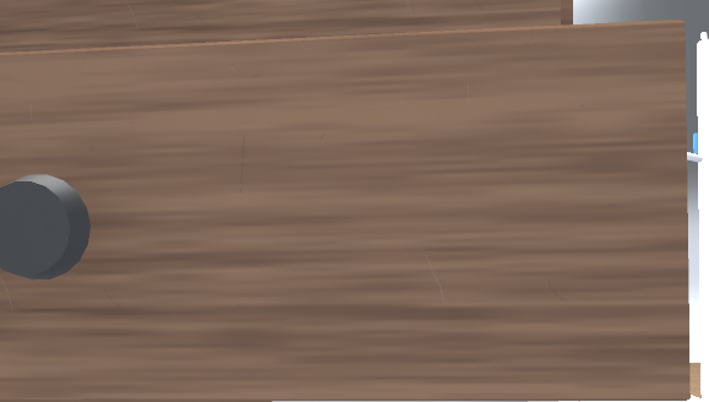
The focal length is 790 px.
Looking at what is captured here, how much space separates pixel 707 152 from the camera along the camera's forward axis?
68.4 cm

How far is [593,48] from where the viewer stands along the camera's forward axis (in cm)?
21.7

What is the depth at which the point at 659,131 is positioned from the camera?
8.52 inches

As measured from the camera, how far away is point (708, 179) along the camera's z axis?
0.68m

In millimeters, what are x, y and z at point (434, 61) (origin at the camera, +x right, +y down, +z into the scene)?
(21, -38, 218)

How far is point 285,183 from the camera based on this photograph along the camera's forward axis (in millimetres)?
219

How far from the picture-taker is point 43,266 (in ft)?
0.63

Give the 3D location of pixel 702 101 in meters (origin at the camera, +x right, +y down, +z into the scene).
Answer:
(0.289, -0.083, 0.687)

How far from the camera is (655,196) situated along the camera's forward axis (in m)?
0.22

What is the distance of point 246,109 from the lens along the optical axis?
219 mm

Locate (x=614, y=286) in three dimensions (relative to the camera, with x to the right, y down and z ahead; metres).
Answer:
(0.069, 0.023, 0.217)

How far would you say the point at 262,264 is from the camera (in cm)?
21.9
